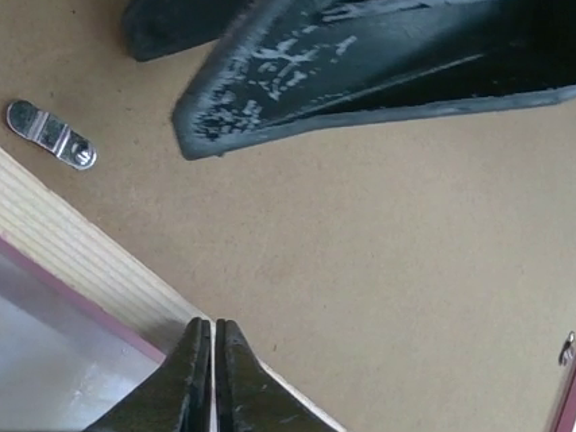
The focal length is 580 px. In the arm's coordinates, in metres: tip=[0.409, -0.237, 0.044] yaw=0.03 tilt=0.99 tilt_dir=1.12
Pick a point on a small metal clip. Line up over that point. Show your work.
Small metal clip: at (33, 123)
Where the gripper would land: (163, 322)
Error right in the picture ≈ -0.043 m
Error up in the picture ≈ 0.050 m
Picture right, in the arm's axes = (cos(yaw), sin(yaw)) = (cos(0.03), sin(0.03)) = (1.000, 0.030)
Picture up, in the arm's axes = (-sin(yaw), cos(yaw)) = (-0.030, 1.000)
Move = error right · picture right + error up · picture up = -0.043 · (1.000, 0.030) + 0.050 · (-0.030, 1.000) = (-0.044, 0.049) m
Target = tip + move = (0.409, -0.237) + (-0.044, 0.049) = (0.365, -0.188) m
Distance to move = √((-0.044)² + 0.049²) = 0.066 m
Already lined up (within 0.02 m)? 0.066 ≥ 0.02, so no
